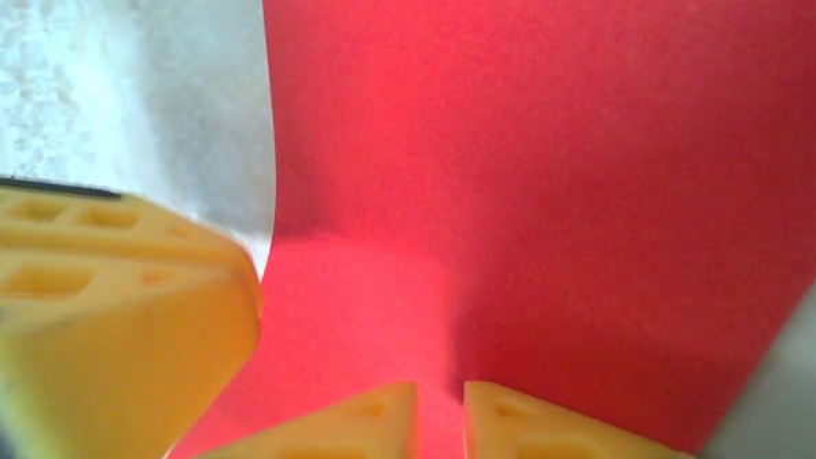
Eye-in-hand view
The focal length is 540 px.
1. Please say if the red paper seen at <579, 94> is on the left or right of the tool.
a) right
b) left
a
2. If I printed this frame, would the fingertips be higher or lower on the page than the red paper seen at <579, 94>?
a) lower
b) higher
a
